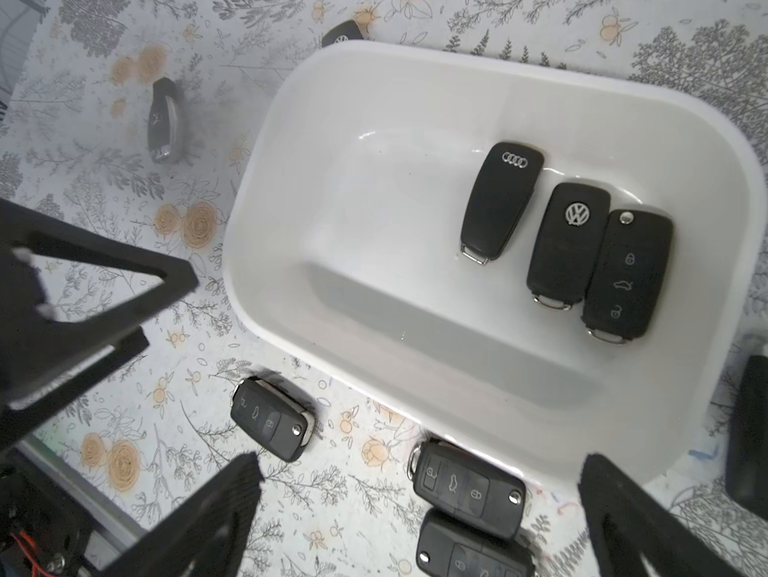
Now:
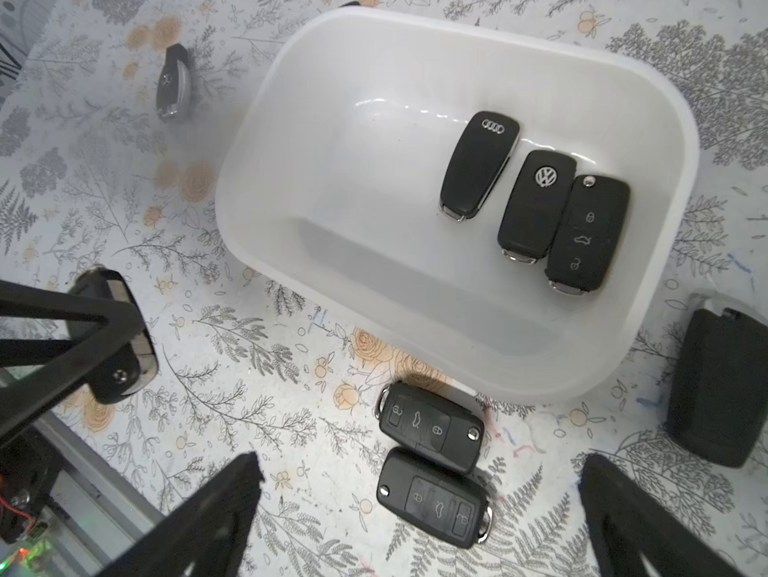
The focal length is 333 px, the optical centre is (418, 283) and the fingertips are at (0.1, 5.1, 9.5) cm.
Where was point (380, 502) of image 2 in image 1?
[421, 568]
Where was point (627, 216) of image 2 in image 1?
[672, 256]
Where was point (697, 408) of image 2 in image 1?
[759, 463]
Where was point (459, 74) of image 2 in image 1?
[476, 107]
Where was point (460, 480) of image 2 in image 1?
[504, 546]
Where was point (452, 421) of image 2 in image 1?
[492, 484]
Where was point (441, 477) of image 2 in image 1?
[484, 543]
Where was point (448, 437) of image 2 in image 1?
[488, 501]
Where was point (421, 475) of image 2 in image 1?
[463, 542]
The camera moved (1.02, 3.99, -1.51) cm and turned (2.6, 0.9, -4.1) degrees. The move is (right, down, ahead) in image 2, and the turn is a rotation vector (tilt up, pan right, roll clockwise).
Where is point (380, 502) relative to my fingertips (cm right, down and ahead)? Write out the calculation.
Match in image 1: (421, 568)
Lens distortion: small
Corrected for the turn = (421, 568) rotated by (-2.6, -0.9, 4.1) degrees = (394, 595)
Disparity in y = 595 - 502 = 93 px
Pixels from centre = 595 - 283 = 312 px
Depth = (focal length · move down - pixels from centre · move ahead) / disparity = (333 · 3.99 - 312 · (-1.51)) / 93 = (1328.67 - (-471.12)) / 93 = 1799.79 / 93 = 19.4 cm
Right of the camera ≈ -2.2 cm
Down from the camera ≈ 11.9 cm
Offset = (right, down, depth) - fingertips = (-2.2, 11.9, 19.4) - (0.1, 5.1, 9.5) = (-2.3, 6.8, 9.9) cm
Between the fingers? no
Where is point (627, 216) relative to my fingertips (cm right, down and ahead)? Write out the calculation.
Match in image 1: (672, 256)
Lens distortion: small
Corrected for the turn = (672, 256) rotated by (-2.6, -0.9, 4.1) degrees = (664, 289)
Disparity in y = 289 - 216 = 73 px
Pixels from centre = 289 - 283 = 6 px
Depth = (focal length · move down - pixels from centre · move ahead) / disparity = (333 · 3.99 - 6 · (-1.51)) / 73 = (1328.67 - (-9.06)) / 73 = 1337.73 / 73 = 18.3 cm
Right of the camera ≈ 11.5 cm
Down from the camera ≈ -3.4 cm
Offset = (right, down, depth) - fingertips = (11.5, -3.4, 18.3) - (0.1, 5.1, 9.5) = (11.4, -8.5, 8.8) cm
Between the fingers? no
